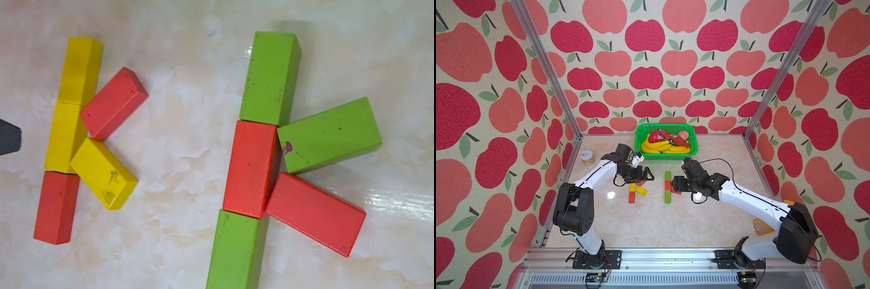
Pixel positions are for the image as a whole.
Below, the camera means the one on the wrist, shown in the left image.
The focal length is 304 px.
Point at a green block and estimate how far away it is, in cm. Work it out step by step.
Position in the image: (329, 135)
Opposite edges: (284, 152), (375, 121)
Size in the image = √((375 − 284)² + (152 − 121)²) = 96 px
Real size ≈ 5.9 cm
Depth = focal length × real size / size in the image = 304 × 5.9 / 96 = 18.7 cm
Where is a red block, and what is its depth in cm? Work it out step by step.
Position in the image: (315, 214)
Opposite edges: (272, 192), (357, 235)
Size in the image = √((357 − 272)² + (235 − 192)²) = 95 px
Real size ≈ 5.7 cm
Depth = focal length × real size / size in the image = 304 × 5.7 / 95 = 18.2 cm
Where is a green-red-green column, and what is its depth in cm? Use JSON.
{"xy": [252, 166], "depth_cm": 20.4}
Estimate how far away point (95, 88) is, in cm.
28.6
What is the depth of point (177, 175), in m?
0.254
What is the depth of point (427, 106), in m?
0.204
